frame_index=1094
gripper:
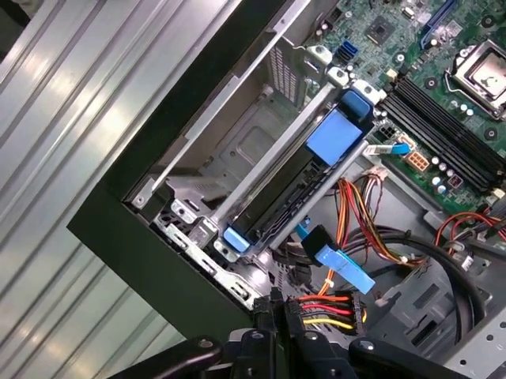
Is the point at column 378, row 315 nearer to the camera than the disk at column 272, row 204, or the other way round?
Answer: The disk at column 272, row 204
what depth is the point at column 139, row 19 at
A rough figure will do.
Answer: 35cm
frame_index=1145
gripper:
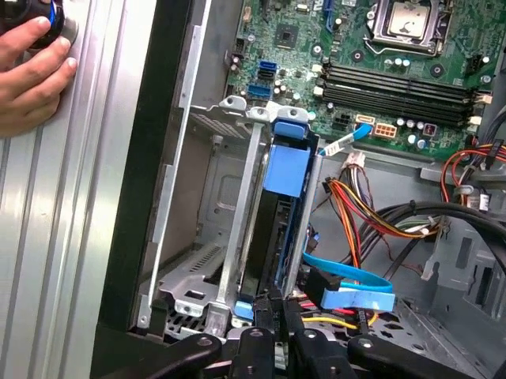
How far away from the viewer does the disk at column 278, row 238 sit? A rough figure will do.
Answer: 18cm
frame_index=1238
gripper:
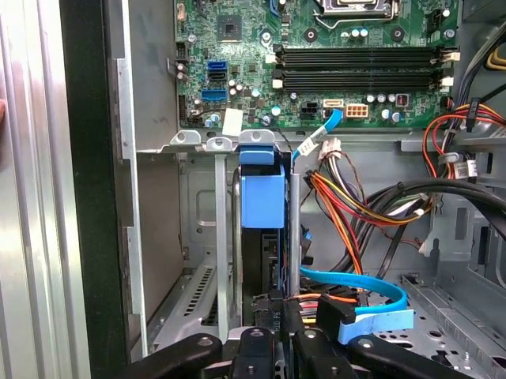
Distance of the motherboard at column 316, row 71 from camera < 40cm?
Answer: Yes
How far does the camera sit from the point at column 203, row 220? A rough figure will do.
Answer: 32cm
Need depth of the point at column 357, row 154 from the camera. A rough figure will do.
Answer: 30cm
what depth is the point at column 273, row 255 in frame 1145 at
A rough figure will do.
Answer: 18cm
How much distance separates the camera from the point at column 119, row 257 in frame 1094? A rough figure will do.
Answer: 18cm
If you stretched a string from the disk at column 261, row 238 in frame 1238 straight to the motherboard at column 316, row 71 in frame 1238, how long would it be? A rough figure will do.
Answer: 18cm
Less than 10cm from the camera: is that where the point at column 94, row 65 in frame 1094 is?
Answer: No
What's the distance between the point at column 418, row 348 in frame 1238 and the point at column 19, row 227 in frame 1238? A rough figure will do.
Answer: 39cm
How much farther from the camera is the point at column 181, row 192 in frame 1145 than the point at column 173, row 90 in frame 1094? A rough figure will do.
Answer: 9cm
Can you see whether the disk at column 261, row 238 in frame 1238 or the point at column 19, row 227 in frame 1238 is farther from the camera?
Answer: The point at column 19, row 227 in frame 1238
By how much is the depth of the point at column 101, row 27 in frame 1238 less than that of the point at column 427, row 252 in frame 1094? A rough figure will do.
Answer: 13cm
